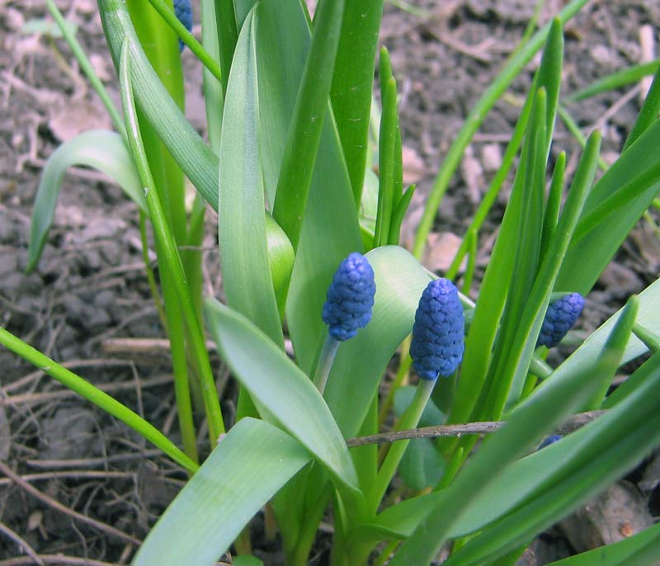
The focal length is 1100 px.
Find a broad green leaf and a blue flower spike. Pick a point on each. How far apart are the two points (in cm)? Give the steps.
Broad green leaf: at (501, 252), depth ~ 29.7 cm
Blue flower spike: at (427, 360), depth ~ 26.3 cm
Offset in the image plane ~ 3.5 cm
Depth offset = 29.7 - 26.3 = 3.4 cm
Total distance = sqrt(offset in the image plane**2 + depth offset**2) = sqrt(3.5**2 + 3.4**2) = 4.9 cm
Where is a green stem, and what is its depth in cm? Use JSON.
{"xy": [169, 254], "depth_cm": 28.5}
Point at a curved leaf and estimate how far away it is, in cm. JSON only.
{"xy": [280, 388], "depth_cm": 24.3}
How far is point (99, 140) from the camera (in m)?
0.38
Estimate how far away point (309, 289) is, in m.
0.29
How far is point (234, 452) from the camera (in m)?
0.25
